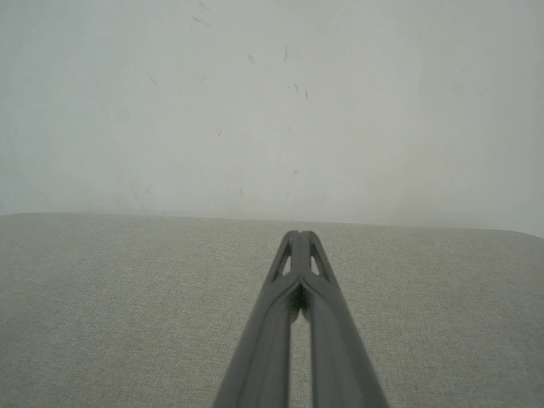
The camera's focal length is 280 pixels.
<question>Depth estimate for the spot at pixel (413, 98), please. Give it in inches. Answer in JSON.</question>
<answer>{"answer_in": 18.8}</answer>
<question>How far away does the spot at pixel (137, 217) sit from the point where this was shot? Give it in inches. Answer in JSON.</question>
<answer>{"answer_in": 21.2}</answer>
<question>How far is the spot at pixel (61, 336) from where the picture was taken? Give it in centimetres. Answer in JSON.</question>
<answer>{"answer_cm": 27.4}</answer>
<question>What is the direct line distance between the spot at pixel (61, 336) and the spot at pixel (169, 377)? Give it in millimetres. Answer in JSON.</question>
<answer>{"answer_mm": 123}</answer>
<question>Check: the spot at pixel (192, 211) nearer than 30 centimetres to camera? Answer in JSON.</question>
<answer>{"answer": false}</answer>
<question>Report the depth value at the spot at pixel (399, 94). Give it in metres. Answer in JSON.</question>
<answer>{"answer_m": 0.480}</answer>
